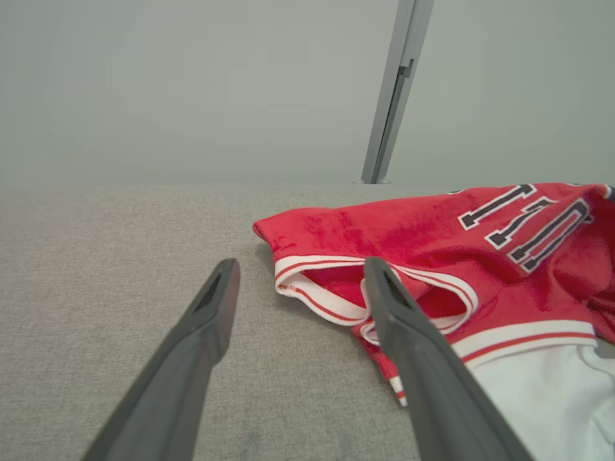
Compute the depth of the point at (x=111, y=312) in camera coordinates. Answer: About 0.218m from the camera.
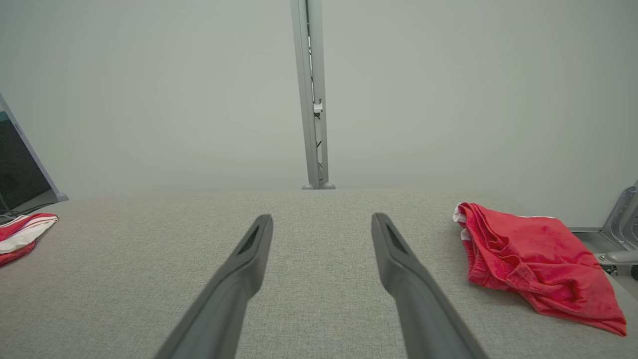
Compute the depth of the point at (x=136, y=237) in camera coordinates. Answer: About 0.386m from the camera.
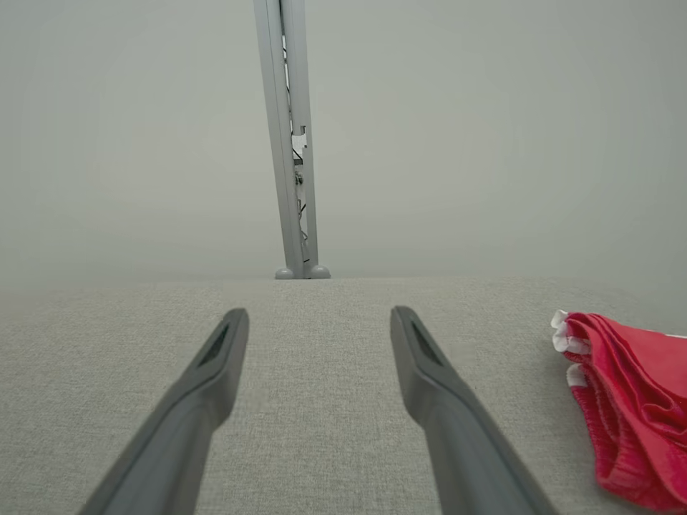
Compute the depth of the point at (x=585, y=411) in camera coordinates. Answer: About 0.231m from the camera.
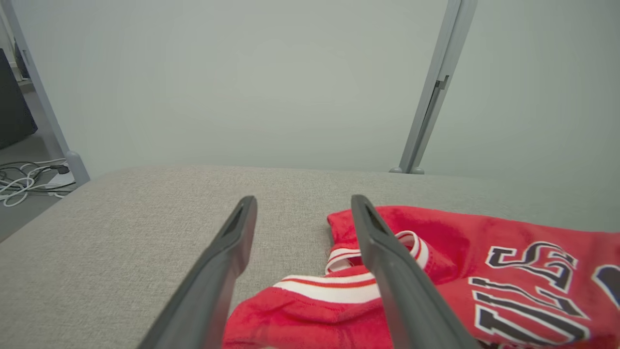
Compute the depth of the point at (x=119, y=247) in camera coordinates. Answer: About 0.230m from the camera.
